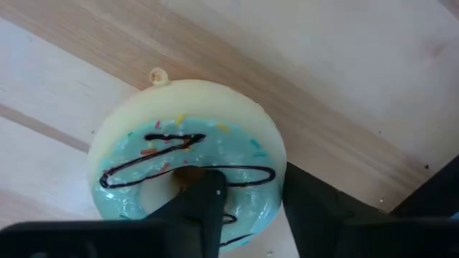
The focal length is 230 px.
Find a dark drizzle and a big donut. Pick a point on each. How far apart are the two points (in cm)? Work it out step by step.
Dark drizzle: at (191, 139), depth ≈ 8.1 cm
Big donut: at (187, 124), depth ≈ 7.9 cm
Difference in the image plane ≈ 0.5 cm
Depth difference = 8.1 − 7.9 = 0.2 cm
Total distance = √(difference in the image plane² + depth difference²) = √(0.5² + 0.2²) = 0.5 cm
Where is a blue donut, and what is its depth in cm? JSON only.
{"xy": [169, 144], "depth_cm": 8.2}
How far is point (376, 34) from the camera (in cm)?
9.1
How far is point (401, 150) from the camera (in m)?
0.115
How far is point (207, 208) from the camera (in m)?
0.065
